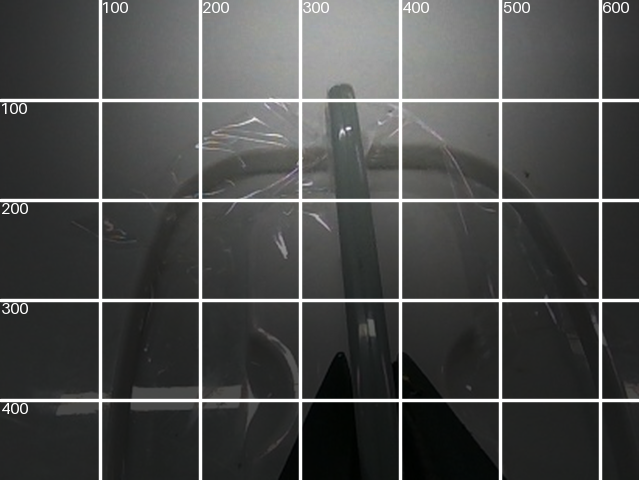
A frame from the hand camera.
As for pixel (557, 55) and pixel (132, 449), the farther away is pixel (557, 55).
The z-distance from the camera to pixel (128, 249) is 0.138 m.
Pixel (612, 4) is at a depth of 0.192 m.
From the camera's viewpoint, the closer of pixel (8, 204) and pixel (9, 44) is pixel (8, 204).
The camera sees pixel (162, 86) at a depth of 0.167 m.
